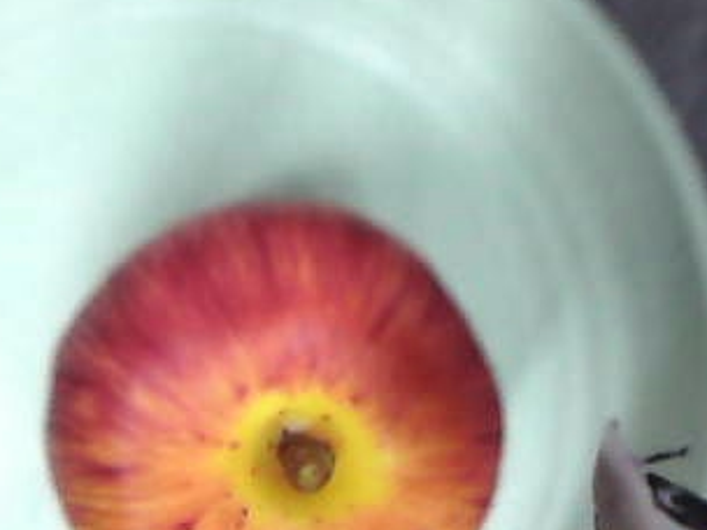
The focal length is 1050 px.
Question: At which pixel can you see an apple, and how far away, in mm?
Answer: (280,433), 145mm

Question: How much is the distance from the point at (66,373) to the point at (275,403)? I need it in mm.
Answer: 30mm

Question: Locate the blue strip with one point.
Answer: Not in the image

